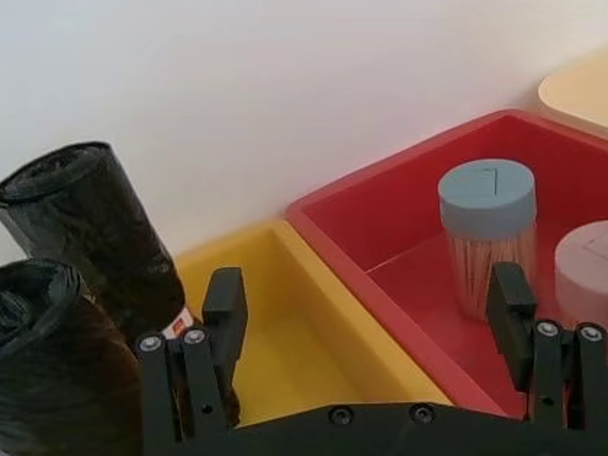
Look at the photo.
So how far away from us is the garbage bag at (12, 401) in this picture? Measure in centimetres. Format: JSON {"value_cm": 15.1}
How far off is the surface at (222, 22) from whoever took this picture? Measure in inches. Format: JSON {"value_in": 12.1}
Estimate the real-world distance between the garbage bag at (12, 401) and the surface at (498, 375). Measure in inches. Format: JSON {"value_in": 8.9}
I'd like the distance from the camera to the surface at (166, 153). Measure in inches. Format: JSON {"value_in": 12.7}
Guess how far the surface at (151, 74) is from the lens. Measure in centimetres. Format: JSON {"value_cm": 30.5}
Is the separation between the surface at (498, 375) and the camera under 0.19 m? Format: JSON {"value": false}
